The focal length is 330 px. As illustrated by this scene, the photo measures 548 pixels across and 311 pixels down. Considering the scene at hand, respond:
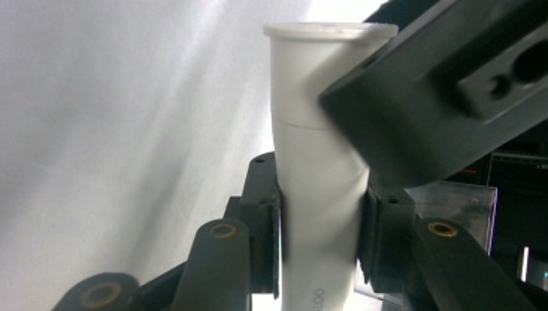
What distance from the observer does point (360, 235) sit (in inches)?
3.29

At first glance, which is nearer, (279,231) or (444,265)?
(444,265)

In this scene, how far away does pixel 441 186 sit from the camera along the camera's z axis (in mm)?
208

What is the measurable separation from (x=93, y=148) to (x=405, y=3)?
89 mm

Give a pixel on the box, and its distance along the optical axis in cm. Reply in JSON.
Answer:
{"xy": [453, 207], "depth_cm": 20.1}

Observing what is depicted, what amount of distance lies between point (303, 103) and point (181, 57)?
0.219 feet

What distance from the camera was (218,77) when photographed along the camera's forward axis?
131 millimetres

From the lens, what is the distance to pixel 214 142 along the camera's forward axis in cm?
13.3

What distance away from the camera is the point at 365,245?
0.081 meters

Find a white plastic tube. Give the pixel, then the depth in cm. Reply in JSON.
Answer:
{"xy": [318, 229], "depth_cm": 7.9}

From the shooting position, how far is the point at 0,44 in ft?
0.245

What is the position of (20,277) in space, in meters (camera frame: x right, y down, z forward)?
(-0.064, 0.031, 0.082)

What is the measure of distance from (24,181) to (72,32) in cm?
4.0

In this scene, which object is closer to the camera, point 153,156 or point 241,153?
point 153,156

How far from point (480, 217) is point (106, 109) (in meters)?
0.204

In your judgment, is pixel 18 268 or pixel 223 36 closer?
pixel 18 268

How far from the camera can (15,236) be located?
0.081 metres

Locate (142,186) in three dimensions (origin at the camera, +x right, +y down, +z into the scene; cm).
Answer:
(-4.3, 1.0, 10.8)

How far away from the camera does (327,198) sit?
75 millimetres
